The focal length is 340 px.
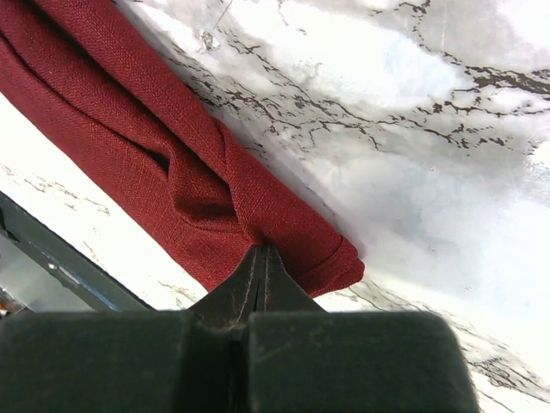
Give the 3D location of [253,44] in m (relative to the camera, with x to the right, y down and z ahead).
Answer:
(-0.008, -0.056, 0.115)

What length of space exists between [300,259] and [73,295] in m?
0.45

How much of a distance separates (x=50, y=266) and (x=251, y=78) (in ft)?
1.41

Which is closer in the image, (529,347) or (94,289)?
(529,347)

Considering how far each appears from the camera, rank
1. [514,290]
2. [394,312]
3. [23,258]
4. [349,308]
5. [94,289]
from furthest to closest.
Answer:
[23,258] > [94,289] > [349,308] > [514,290] > [394,312]

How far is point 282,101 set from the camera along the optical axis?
0.400ft

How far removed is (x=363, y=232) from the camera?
138 mm

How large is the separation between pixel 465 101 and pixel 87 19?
0.458 ft

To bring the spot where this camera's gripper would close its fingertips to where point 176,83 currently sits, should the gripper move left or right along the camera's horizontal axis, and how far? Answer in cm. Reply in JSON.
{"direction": "left", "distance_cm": 3.3}

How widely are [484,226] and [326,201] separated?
5.6 centimetres

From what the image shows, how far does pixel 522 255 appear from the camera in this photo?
10.9 cm

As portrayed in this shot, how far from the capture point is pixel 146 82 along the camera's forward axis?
0.13m

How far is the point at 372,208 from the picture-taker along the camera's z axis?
0.13m

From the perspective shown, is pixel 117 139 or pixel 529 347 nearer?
pixel 529 347

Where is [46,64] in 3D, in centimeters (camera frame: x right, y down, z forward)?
(-10.2, -6.3, 14.7)

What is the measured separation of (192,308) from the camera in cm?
8.2

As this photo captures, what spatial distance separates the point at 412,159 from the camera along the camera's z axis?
10.9 cm

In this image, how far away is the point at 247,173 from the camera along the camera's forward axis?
0.13 m

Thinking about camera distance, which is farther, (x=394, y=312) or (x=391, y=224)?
(x=391, y=224)

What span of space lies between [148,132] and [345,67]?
8.4 cm

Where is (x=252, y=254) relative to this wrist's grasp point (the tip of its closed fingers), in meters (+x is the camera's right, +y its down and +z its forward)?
(-0.004, -0.002, -0.018)

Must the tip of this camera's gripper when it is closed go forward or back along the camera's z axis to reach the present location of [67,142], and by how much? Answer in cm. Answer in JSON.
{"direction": "forward", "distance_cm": 2.6}

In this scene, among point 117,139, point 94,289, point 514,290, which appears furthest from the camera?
point 94,289

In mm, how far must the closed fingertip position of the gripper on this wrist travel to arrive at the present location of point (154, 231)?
69

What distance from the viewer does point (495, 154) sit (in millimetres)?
96

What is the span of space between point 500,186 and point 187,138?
0.361ft

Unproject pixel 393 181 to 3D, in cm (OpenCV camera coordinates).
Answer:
(4.0, -0.9, 11.8)
